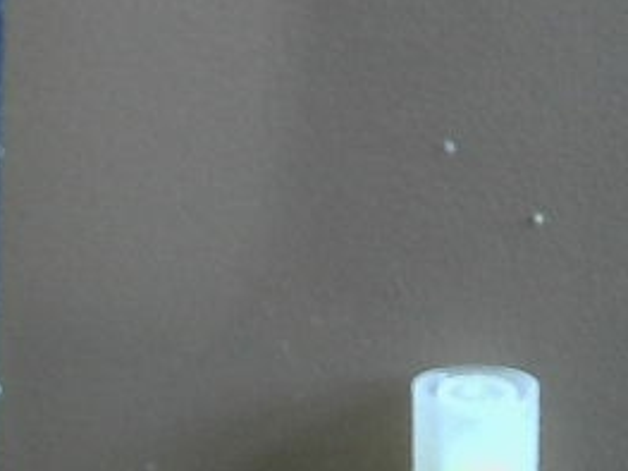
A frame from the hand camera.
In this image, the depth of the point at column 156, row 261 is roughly 14.6 cm.
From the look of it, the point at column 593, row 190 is 13.9 cm from the camera.
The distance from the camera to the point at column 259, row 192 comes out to 14.3 cm.
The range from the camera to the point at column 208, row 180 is 14.3 cm.
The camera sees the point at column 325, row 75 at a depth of 13.9 cm.
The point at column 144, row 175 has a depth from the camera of 14.4 cm.
